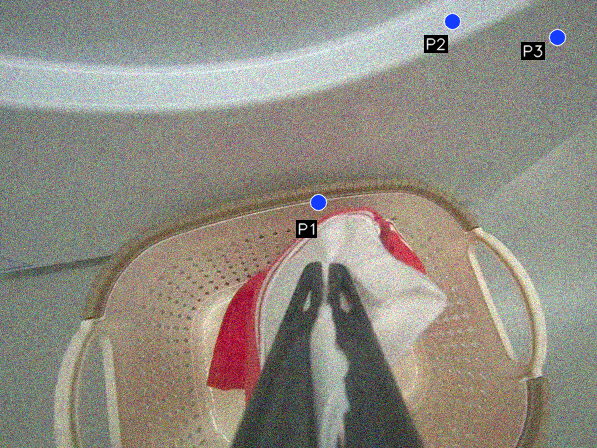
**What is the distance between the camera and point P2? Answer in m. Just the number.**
0.127

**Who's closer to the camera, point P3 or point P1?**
point P3

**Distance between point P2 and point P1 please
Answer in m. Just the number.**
0.147

